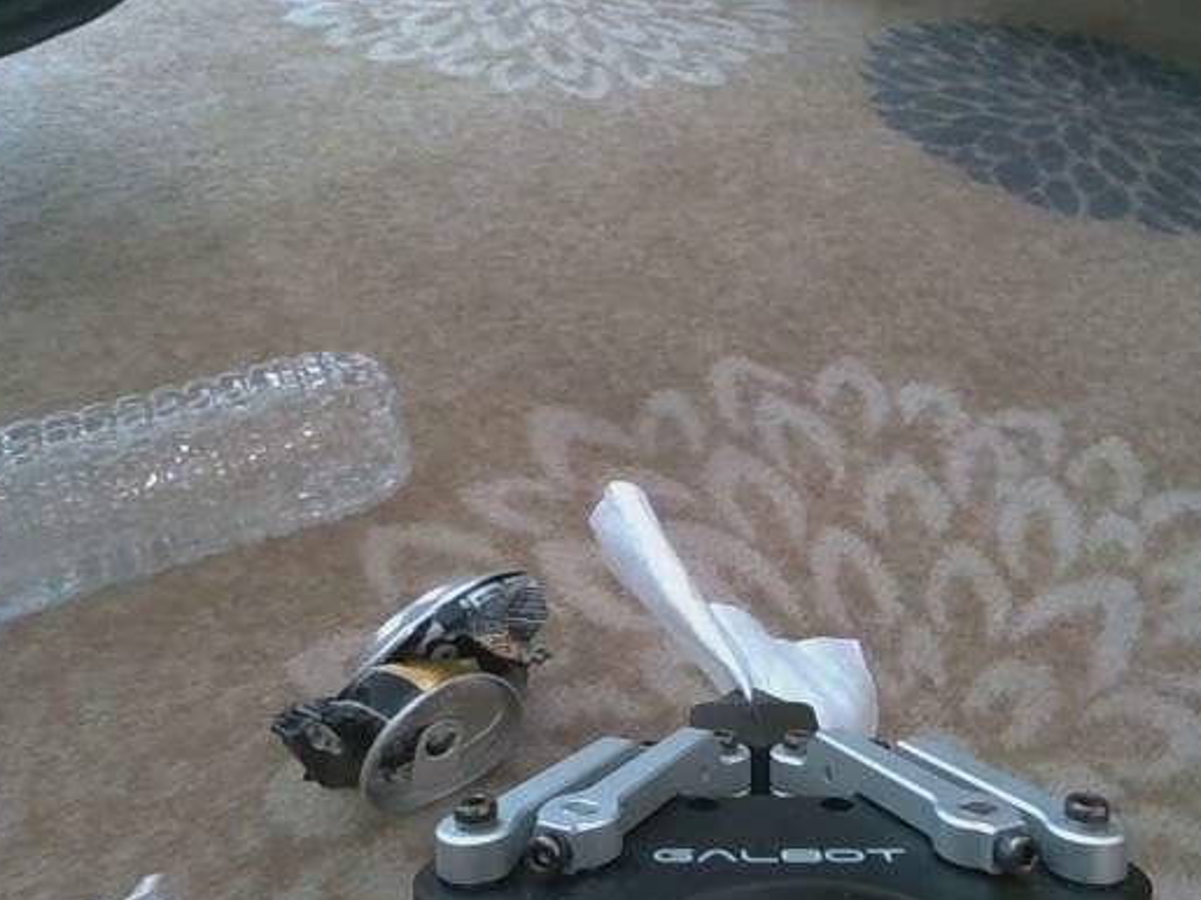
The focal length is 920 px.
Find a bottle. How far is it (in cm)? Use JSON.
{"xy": [131, 488], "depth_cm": 30.2}
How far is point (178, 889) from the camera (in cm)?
26.1
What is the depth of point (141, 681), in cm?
30.3
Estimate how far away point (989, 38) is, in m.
0.822
